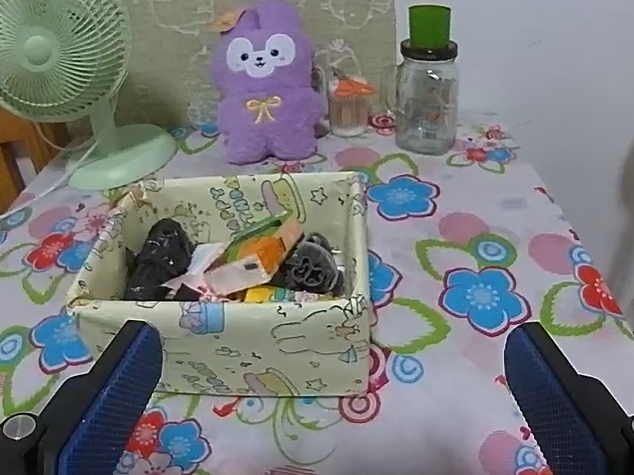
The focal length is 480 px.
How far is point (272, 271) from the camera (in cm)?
32.4
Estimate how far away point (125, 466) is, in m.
0.270
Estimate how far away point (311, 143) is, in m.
0.618
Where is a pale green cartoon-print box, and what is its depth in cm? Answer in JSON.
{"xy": [260, 350], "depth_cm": 28.0}
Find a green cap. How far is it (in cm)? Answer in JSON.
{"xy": [428, 22], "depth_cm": 53.5}
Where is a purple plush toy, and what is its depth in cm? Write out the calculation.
Location: (264, 60)
Endpoints: (218, 88), (310, 76)
Size in the image = √((310 - 218)² + (88 - 76)²) = 93 px
Real size ≈ 12.2 cm
Distance from the camera = focal length · real size / size in the image = 480 · 12.2 / 93 = 63.0 cm
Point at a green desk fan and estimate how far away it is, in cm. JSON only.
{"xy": [49, 39], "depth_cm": 43.5}
